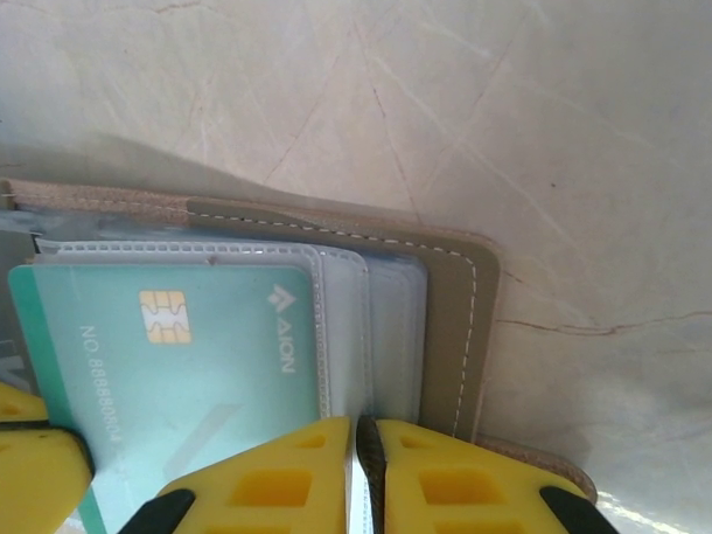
[INFO] the surface at x=294, y=228 depth: 83mm
[INFO] the surface at x=663, y=325/the teal card located at x=201, y=359 farther from lens: the teal card located at x=201, y=359
[INFO] farther item, the surface at x=566, y=166 vs the surface at x=139, y=202: the surface at x=139, y=202
[INFO] camera depth of the surface at x=615, y=370: 73mm
[INFO] depth at the surface at x=466, y=120: 66mm
